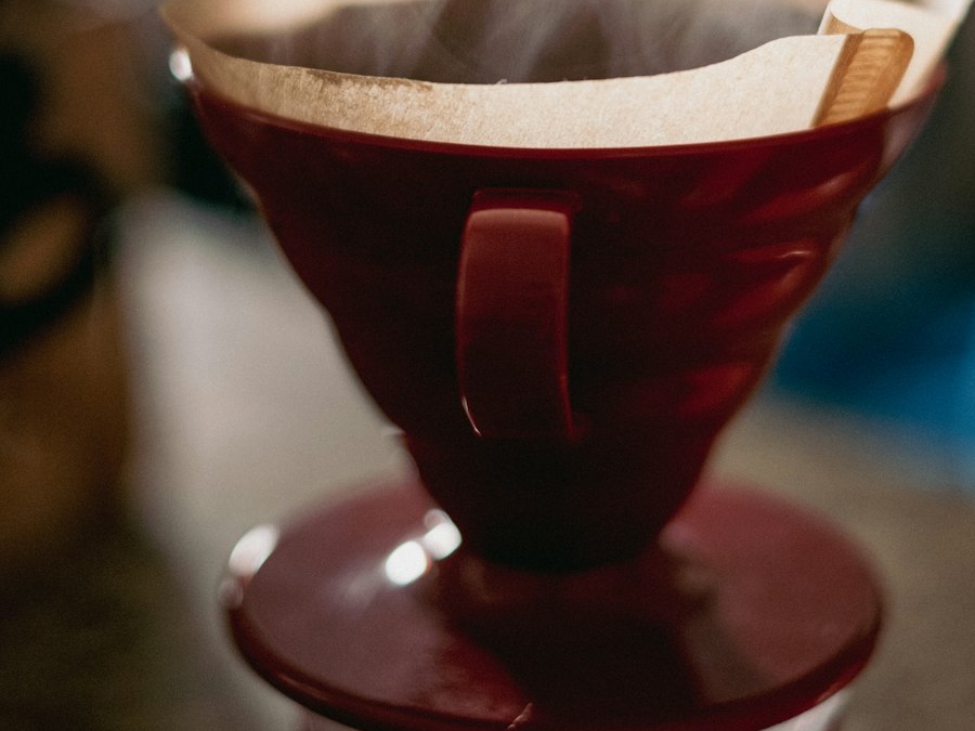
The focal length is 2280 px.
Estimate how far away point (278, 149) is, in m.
0.330
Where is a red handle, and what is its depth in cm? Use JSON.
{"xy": [514, 315], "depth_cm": 30.8}
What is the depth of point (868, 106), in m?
0.336
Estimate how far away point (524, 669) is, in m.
0.344
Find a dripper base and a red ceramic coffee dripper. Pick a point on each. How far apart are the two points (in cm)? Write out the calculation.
Dripper base: pixel (556, 634), depth ≈ 35.2 cm
Red ceramic coffee dripper: pixel (536, 270), depth ≈ 30.8 cm
Gap in the image plane ≈ 6.0 cm
Depth gap = 35.2 - 30.8 = 4.4 cm
Total distance = sqrt(gap in the image plane^2 + depth gap^2) = sqrt(6.0^2 + 4.4^2) = 7.4 cm
